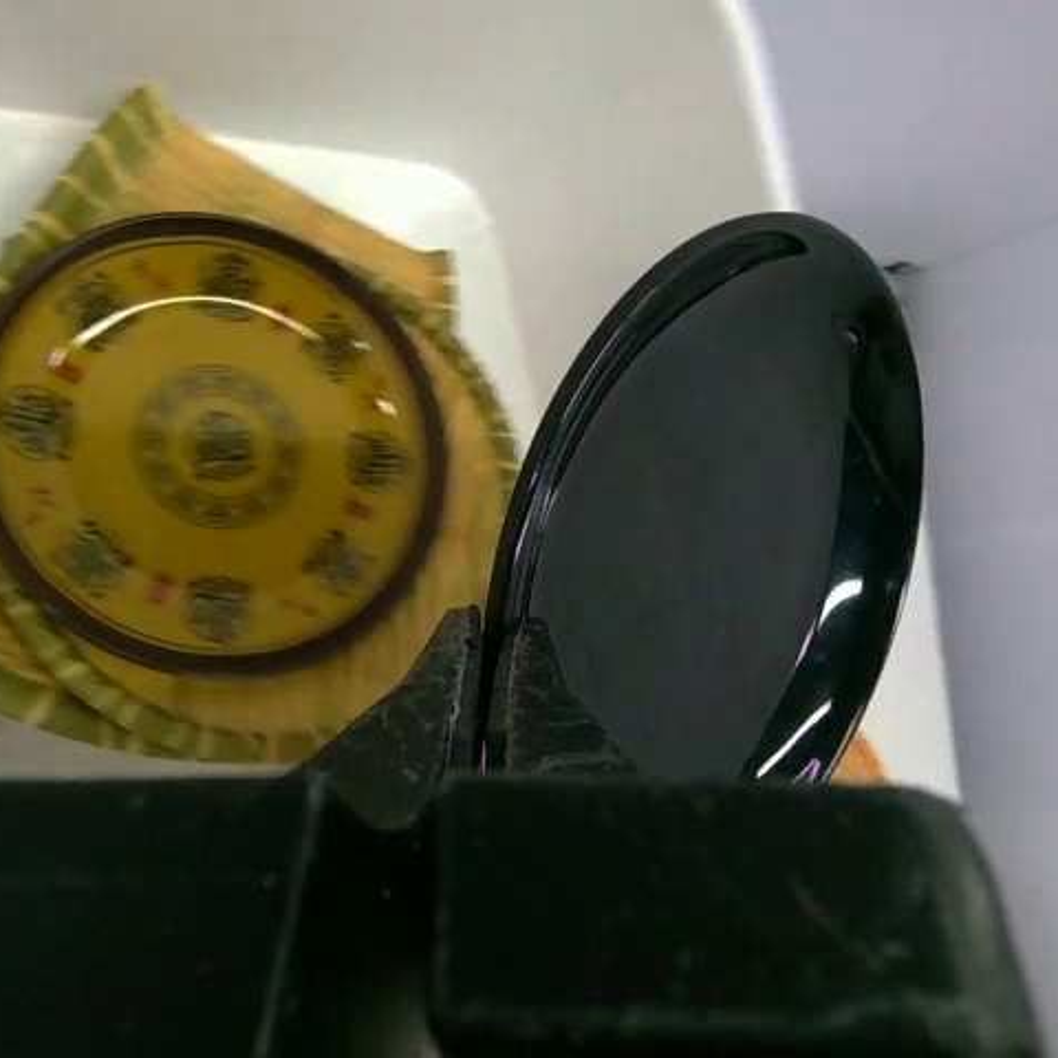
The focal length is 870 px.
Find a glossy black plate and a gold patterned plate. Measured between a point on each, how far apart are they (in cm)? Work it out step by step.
Glossy black plate: pixel (708, 541), depth: about 18.8 cm
Gold patterned plate: pixel (203, 439), depth: about 28.3 cm
Offset in the image plane: about 15.0 cm
Depth offset = 28.3 - 18.8 = 9.5 cm
Distance = sqrt(offset in the image plane^2 + depth offset^2) = sqrt(15.0^2 + 9.5^2) = 17.8 cm
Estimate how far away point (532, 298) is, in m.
0.409
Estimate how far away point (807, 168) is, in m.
0.580
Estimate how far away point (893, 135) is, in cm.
54.7
